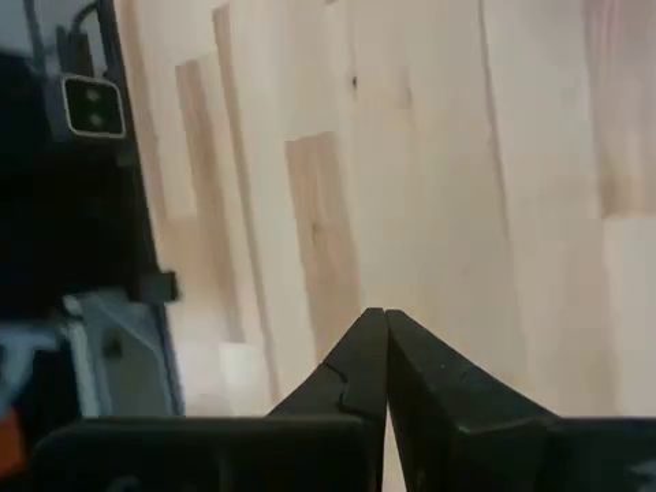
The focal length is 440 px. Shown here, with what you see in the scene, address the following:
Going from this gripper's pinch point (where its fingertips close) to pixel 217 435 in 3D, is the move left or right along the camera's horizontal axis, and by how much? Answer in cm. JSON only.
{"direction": "left", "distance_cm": 2.2}

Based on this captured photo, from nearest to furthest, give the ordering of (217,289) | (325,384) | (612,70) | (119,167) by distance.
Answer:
(325,384) → (612,70) → (217,289) → (119,167)

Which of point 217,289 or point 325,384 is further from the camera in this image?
point 217,289

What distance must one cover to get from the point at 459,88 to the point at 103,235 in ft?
1.027

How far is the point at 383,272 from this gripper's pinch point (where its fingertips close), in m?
0.165

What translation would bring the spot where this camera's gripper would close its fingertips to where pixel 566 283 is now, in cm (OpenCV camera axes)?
(10.8, 0.0, 11.4)

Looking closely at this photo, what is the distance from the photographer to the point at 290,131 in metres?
0.292

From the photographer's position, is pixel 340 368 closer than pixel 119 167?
Yes

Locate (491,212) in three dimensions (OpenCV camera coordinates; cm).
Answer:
(8.8, -1.8, 23.7)

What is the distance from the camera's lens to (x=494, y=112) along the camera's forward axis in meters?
0.230

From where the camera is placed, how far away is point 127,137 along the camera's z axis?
14.07 inches

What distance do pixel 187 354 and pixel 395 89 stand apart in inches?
10.21

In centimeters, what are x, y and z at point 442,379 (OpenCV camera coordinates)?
(1.8, 2.1, 6.8)

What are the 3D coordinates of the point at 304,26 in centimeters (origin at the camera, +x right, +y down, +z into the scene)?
(-1.5, -13.6, 27.8)

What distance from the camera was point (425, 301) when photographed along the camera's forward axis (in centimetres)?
26.1

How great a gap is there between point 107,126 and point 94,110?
0.045 ft

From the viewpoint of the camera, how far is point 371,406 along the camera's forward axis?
0.060m

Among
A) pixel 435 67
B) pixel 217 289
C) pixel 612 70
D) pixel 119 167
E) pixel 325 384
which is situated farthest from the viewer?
pixel 119 167

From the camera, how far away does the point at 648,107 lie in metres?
0.198

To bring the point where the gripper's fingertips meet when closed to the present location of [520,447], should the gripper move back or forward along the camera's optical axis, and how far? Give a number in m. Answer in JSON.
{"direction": "back", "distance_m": 0.067}

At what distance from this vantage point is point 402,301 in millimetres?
268

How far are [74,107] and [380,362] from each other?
33.3cm

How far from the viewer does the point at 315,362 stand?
1.001 ft

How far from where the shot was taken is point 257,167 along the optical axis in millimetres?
308

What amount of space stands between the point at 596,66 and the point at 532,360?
15.0 cm

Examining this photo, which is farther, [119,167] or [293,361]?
[119,167]

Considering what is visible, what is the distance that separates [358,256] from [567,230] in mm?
118
